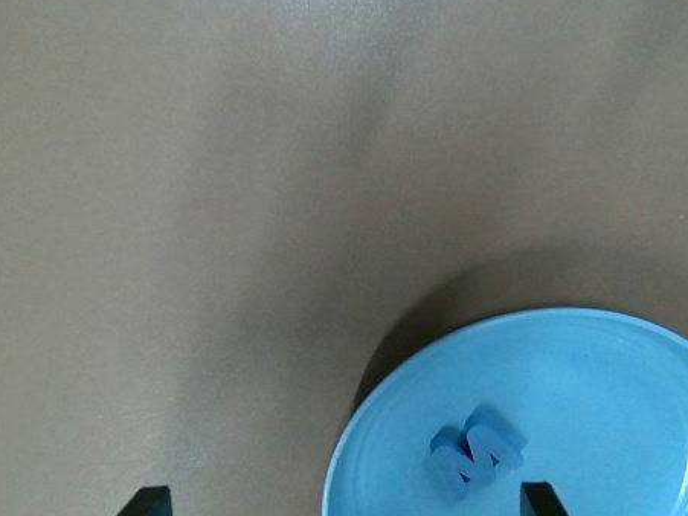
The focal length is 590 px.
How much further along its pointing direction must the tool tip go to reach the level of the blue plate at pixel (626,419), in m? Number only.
0.108
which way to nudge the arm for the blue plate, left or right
right
